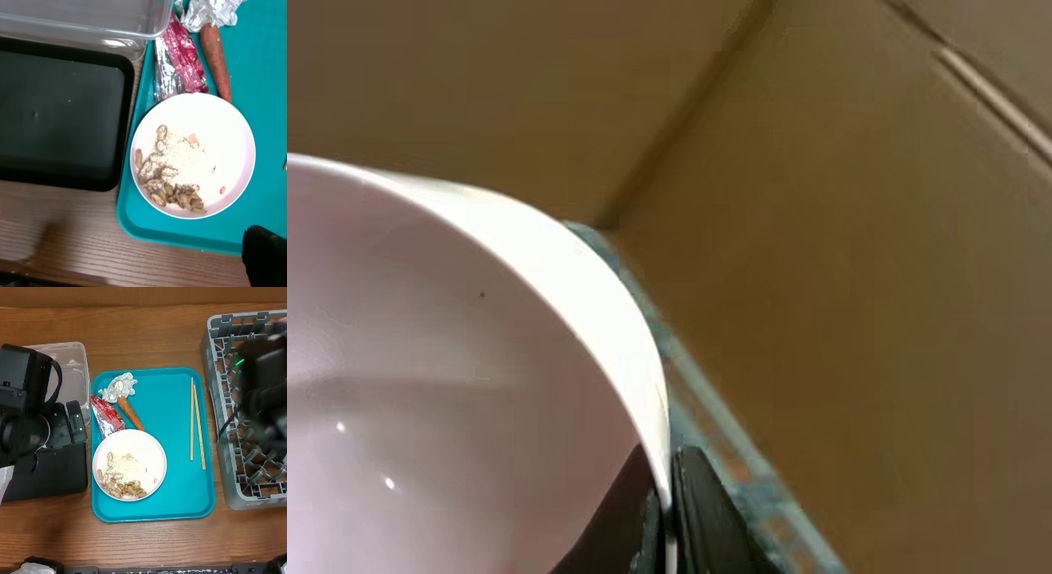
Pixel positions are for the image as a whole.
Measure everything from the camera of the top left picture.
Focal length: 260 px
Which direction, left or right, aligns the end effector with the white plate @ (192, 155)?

right

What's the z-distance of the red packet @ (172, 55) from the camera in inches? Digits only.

14.0

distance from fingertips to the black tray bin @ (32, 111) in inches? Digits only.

12.6

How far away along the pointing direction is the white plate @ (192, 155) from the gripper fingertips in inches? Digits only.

10.7

